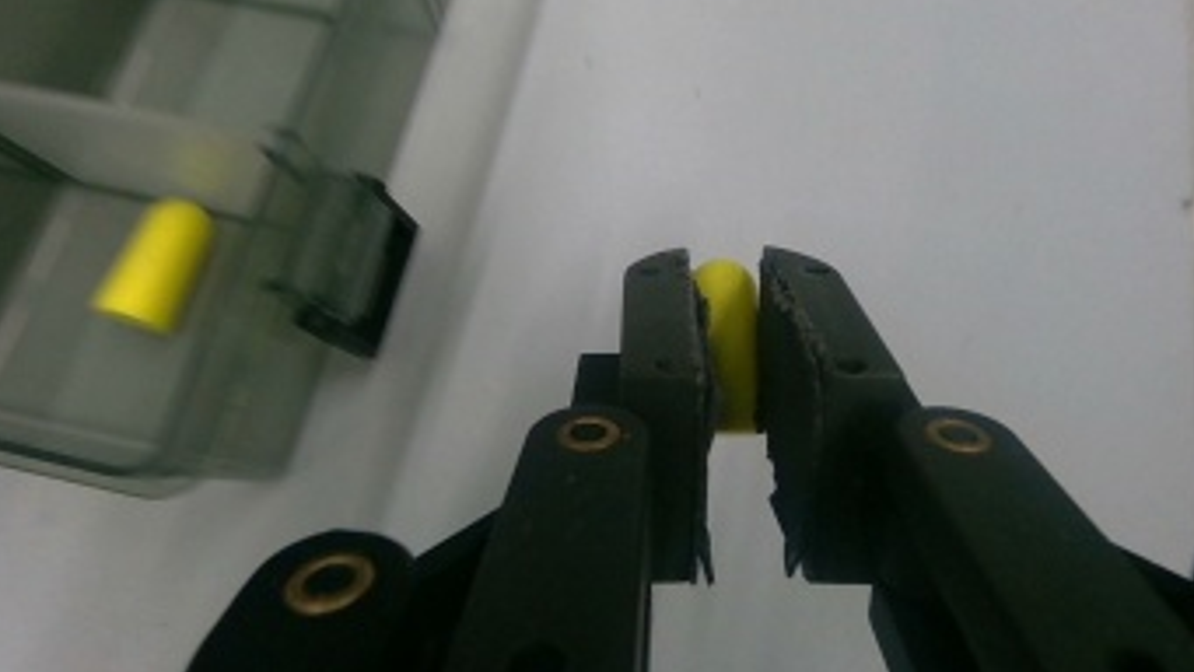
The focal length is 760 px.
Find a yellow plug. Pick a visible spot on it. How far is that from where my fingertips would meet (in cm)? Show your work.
Where the fingertips would meet: pixel (723, 316), depth ≈ 11.4 cm
Yellow plug: pixel (159, 267), depth ≈ 13.8 cm
Ahead = object depth − fingertip depth = 13.8 − 11.4 = 2.4 cm
Right of the fingertips ≈ -10.1 cm
Down from the fingertips ≈ -0.7 cm
Straight-line distance = √(ahead² + right² + down²) = √(2.4² + (-10.1)² + (-0.7)²) = 10.4 cm
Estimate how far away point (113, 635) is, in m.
0.132
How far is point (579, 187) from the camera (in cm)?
15.9
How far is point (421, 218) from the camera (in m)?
0.156
